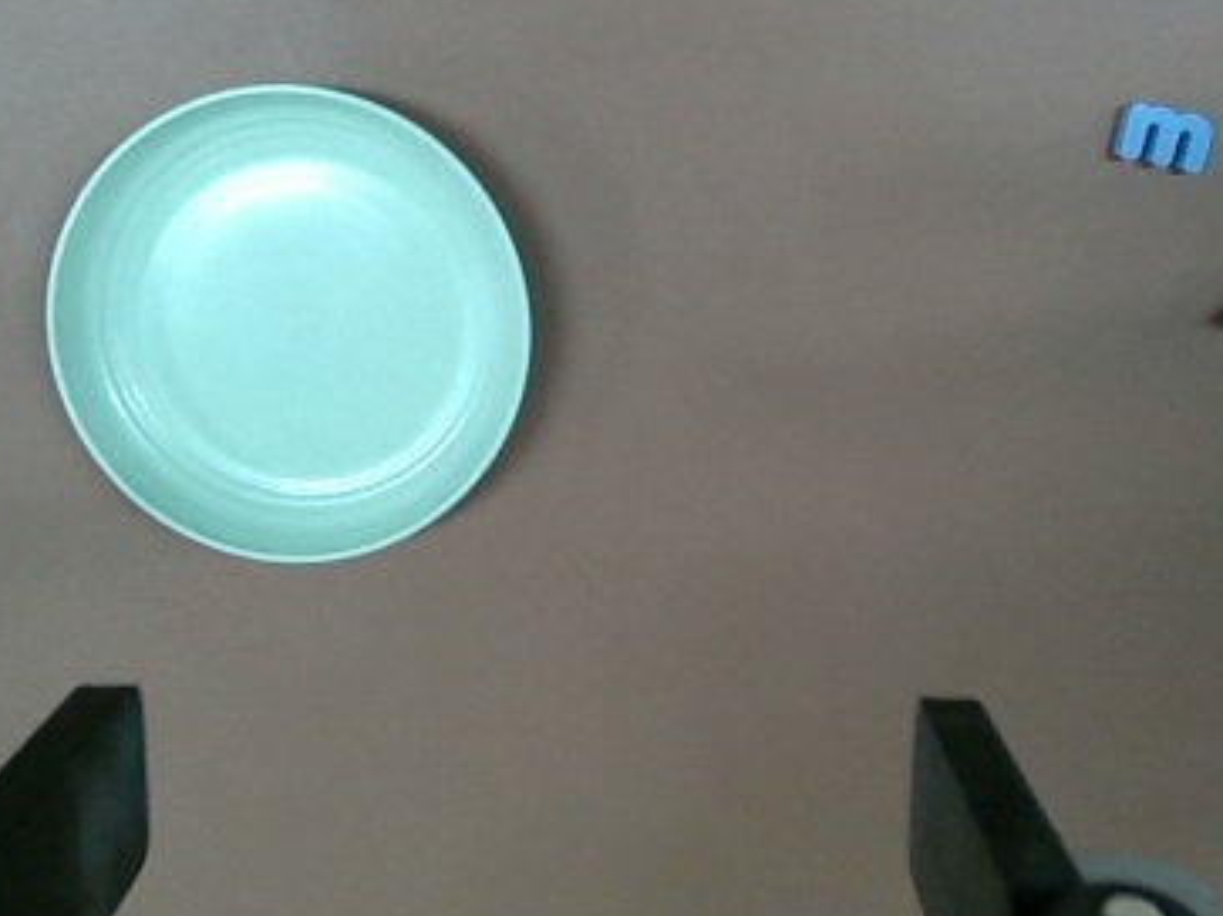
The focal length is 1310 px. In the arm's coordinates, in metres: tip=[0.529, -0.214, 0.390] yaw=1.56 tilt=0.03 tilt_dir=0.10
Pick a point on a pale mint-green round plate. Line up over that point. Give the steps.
Pale mint-green round plate: pixel (284, 274)
Where the gripper would land: (587, 303)
Error right in the picture ≈ -0.127 m
Error up in the picture ≈ 0.016 m
Picture right, in the arm's axes = (cos(yaw), sin(yaw)) = (cos(1.56), sin(1.56)) = (0.011, 1.000)
Picture up, in the arm's axes = (-sin(yaw), cos(yaw)) = (-1.000, 0.011)
Move = error right · picture right + error up · picture up = -0.127 · (0.011, 1.000) + 0.016 · (-1.000, 0.011) = (-0.017, -0.127) m
Goal = tip + move = (0.529, -0.214) + (-0.017, -0.127) = (0.512, -0.341) m
Distance to move = √((-0.017)² + (-0.127)²) = 0.128 m
Lined up already (within 0.02 m)? 0.128 ≥ 0.02, so no
